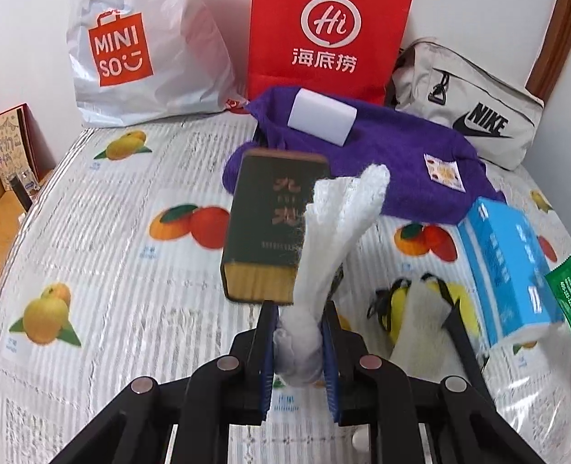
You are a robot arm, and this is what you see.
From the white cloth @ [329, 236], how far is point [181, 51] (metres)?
0.316 m.

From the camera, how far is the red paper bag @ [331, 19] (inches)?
12.1 in.

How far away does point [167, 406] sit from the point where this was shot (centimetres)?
6.2 cm.

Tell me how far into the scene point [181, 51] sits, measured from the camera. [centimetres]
27.2 cm.

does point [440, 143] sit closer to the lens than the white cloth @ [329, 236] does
No.

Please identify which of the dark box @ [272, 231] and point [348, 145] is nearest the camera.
The dark box @ [272, 231].

